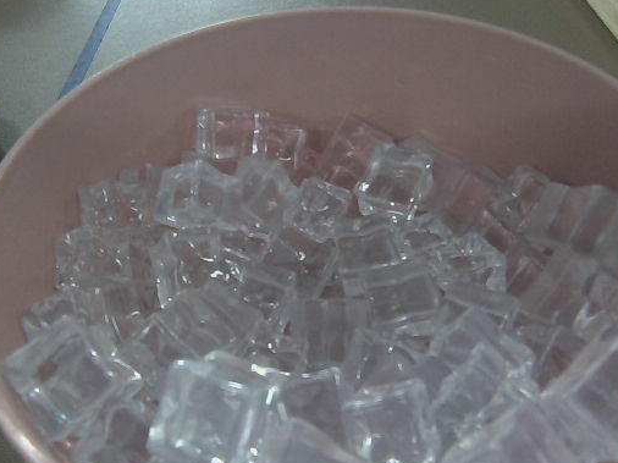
Seen from the camera, the spot at column 219, row 307 lies at a depth of 19.3 centimeters.
The spot at column 65, row 136 is at a depth of 19.0 centimeters.
The distance between the lens and the spot at column 384, row 281 is 20.1 centimeters.
The spot at column 187, row 221 lies at roughly 21.0 centimeters from the camera.
The straight-line distance between the spot at column 448, row 358 and the spot at column 187, row 221 is 10.4 centimeters.
The depth at the spot at column 448, row 358 is 17.0 centimeters.
